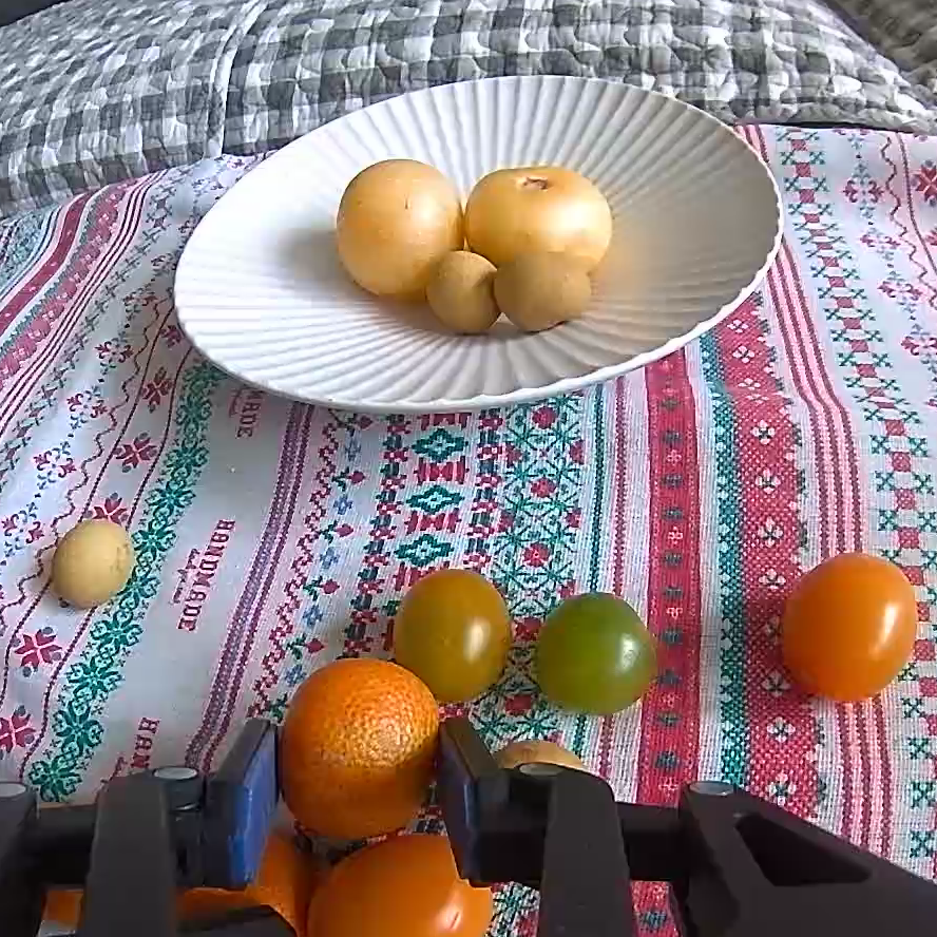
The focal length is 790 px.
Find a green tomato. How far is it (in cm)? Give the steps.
Location: (593, 661)
Opposite edges: (594, 593), (594, 713)
Size in pixels = 713 - 593 = 120 px
Physical size ≈ 2.7 cm
Distance = focal length × physical size / size in pixels = 790 × 2.7 / 120 = 17.8 cm
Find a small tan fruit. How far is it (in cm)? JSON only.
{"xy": [540, 289], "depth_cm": 22.5}
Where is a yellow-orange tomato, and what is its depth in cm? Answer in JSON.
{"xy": [851, 618], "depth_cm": 14.6}
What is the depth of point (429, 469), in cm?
23.2
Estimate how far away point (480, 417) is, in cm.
23.0
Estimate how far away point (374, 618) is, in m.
0.212
